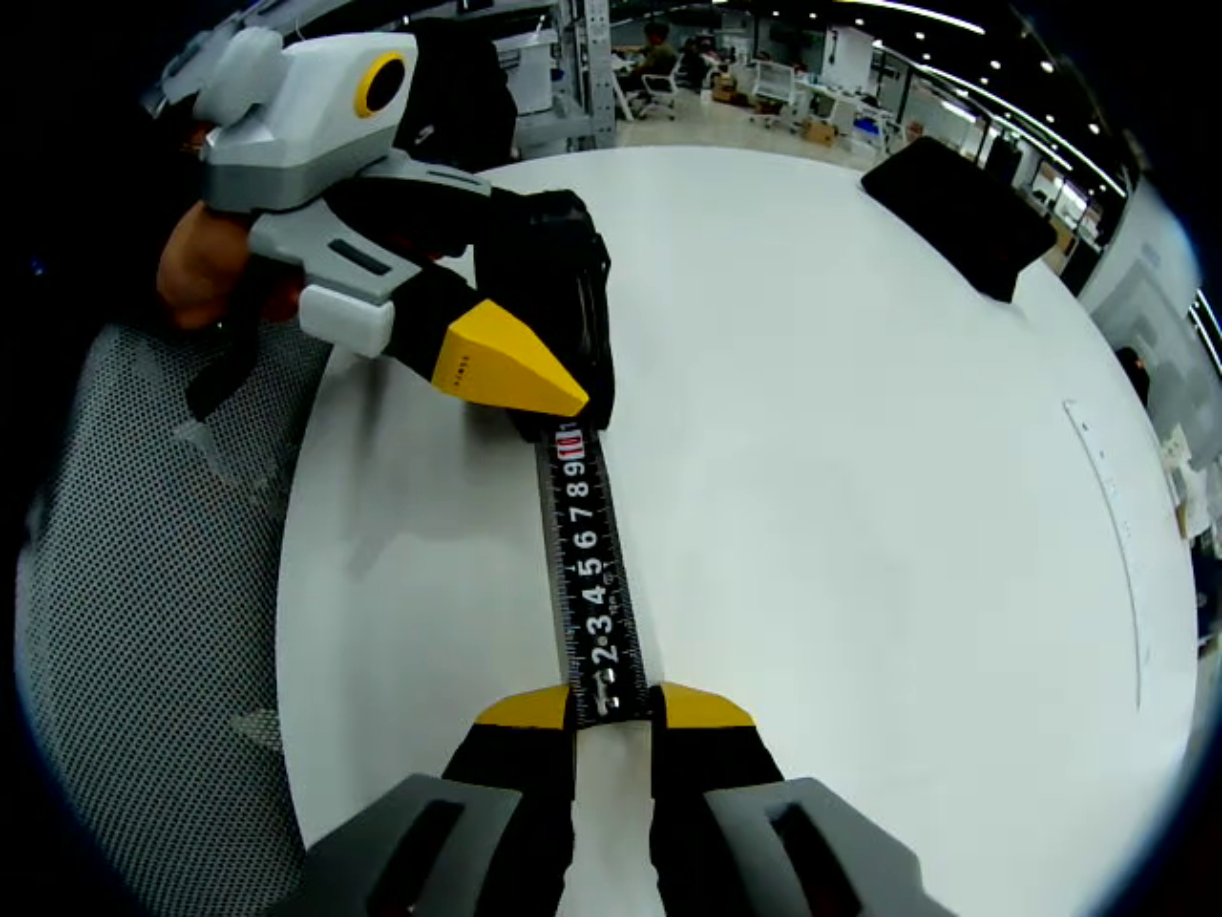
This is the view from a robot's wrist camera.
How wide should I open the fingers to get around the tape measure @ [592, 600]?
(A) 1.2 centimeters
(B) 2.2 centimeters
B
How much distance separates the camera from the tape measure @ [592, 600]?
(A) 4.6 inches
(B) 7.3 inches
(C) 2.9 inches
A
